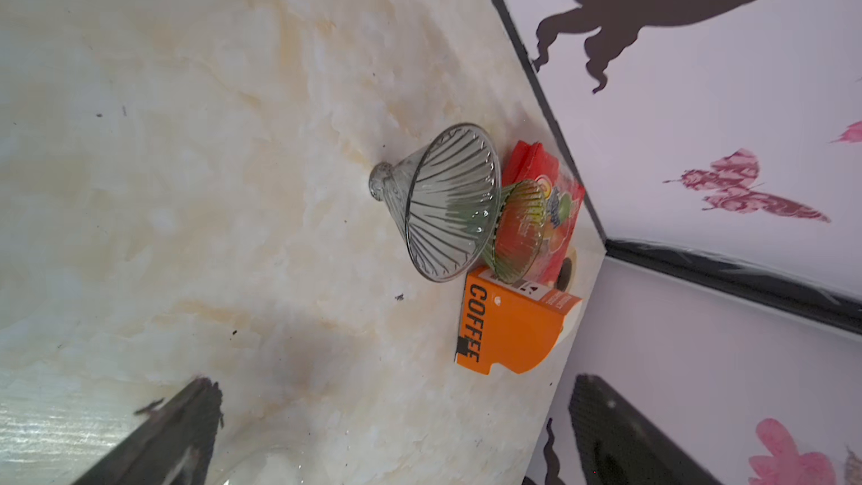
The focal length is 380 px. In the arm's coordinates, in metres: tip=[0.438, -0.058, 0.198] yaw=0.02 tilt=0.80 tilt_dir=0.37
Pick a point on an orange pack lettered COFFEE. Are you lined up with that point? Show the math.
Orange pack lettered COFFEE: pixel (511, 317)
Where the gripper would land, going straight down: (173, 230)
Gap right in the picture ≈ 0.298 m
Gap up in the picture ≈ -0.149 m
Picture right, in the arm's axes = (cos(yaw), sin(yaw)) = (cos(0.02), sin(0.02)) = (1.000, 0.020)
Picture up, in the arm's axes = (-sin(yaw), cos(yaw)) = (-0.020, 1.000)
Move = gap right * picture right + gap up * picture up = 0.298 * (1.000, 0.020) + (-0.149) * (-0.020, 1.000) = (0.301, -0.143) m
Target = tip + move = (0.438, -0.058) + (0.301, -0.143) = (0.739, -0.201) m
Length of the move = sqrt(0.301^2 + (-0.143)^2) = 0.333 m
Lined up (within 0.02 m)? 0.333 >= 0.02, so no
